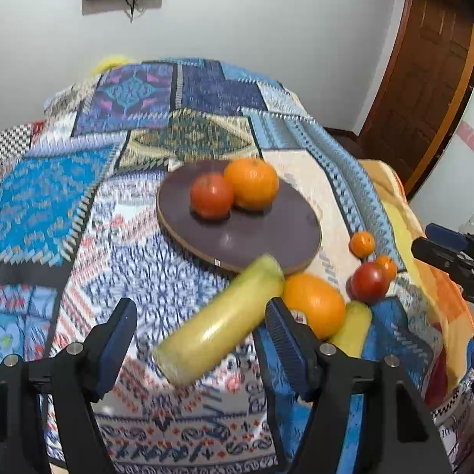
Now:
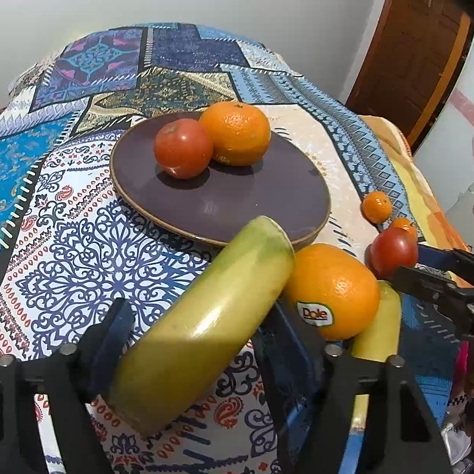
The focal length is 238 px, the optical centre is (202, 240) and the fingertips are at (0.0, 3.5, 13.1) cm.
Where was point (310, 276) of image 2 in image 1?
[294, 294]
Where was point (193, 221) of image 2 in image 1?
[218, 251]
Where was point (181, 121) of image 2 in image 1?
[211, 176]
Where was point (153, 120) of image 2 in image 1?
[187, 167]
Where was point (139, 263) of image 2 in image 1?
[177, 279]
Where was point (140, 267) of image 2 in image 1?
[178, 282]
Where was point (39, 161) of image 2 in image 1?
[91, 189]
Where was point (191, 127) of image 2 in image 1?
[218, 181]
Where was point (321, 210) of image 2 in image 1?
[312, 248]
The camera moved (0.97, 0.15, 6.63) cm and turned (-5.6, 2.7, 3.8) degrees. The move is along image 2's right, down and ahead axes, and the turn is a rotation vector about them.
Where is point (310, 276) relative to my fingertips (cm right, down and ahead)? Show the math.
Match in image 1: (294, 294)
Lens distortion: significant, but it mostly cancels in the depth
With the camera's turn undone = (294, 294) rotated by (5.6, -2.7, -3.8) degrees = (282, 264)
Shift in x = 282 - 310 = -28 px
Pixels from centre = 282 - 202 = 80 px
Depth = (focal length * move right - pixels from centre * move ahead) / shift = (238 * 0.97 - 80 * 6.63) / (-28) = (230.86 - 530.4) / (-28) = -299.54 / (-28) = 10.7 cm
Right of the camera ~ 5.3 cm
Down from the camera ~ 1.7 cm
From the fingertips = (right, down, depth) - fingertips = (5.3, 1.7, 10.7) - (0.0, 3.5, 13.1) = (5.3, -1.8, -2.4) cm
Between the fingers? no
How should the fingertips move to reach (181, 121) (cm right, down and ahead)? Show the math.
Match in image 1: (211, 176)
Lens distortion: too large to triangulate
Estimated depth ~ 16.6 cm
Right of the camera ~ -1.6 cm
Down from the camera ~ -9.2 cm
From the fingertips = (right, down, depth) - fingertips = (-1.6, -9.2, 16.6) - (0.0, 3.5, 13.1) = (-1.6, -12.7, 3.5) cm
Between the fingers? no
